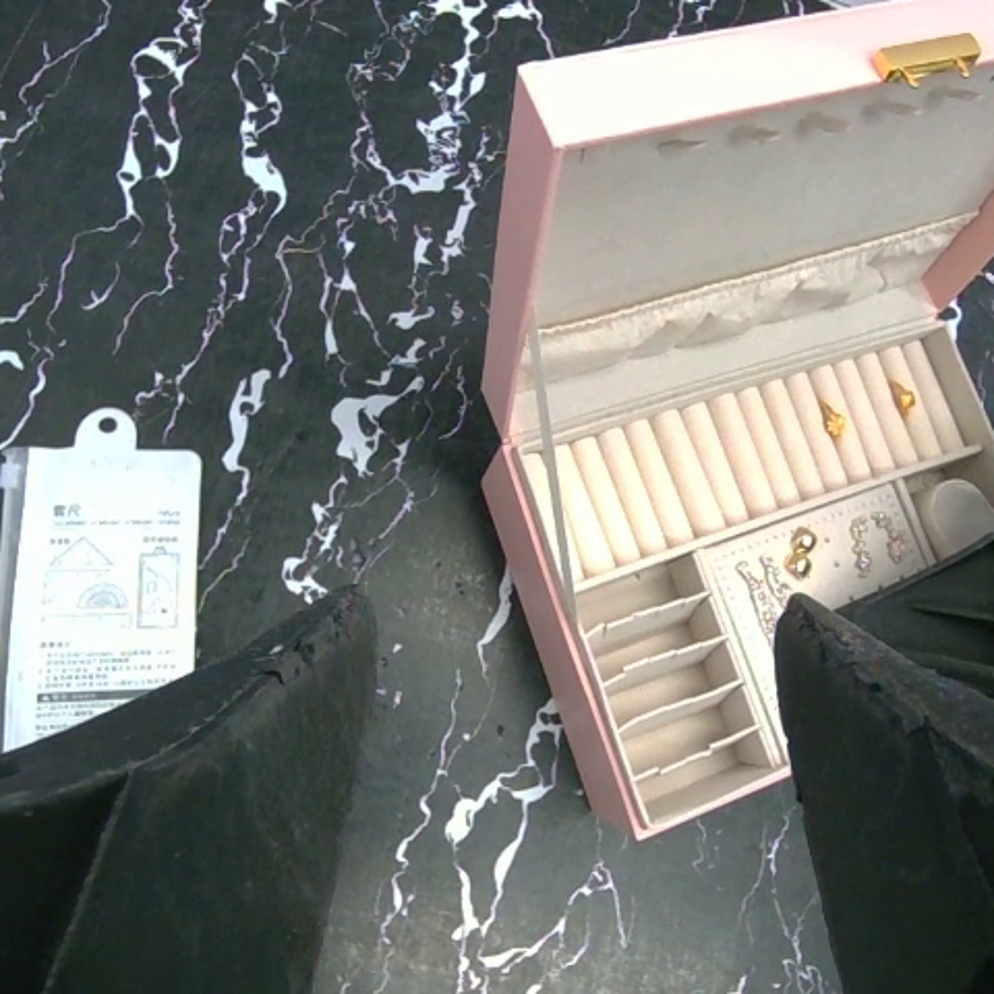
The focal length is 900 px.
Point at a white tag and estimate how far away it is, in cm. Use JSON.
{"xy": [100, 558], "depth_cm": 39.5}
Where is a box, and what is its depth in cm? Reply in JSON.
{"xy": [775, 177], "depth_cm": 30.4}
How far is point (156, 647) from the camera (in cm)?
39.4
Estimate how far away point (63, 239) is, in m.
0.424
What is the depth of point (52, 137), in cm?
43.2
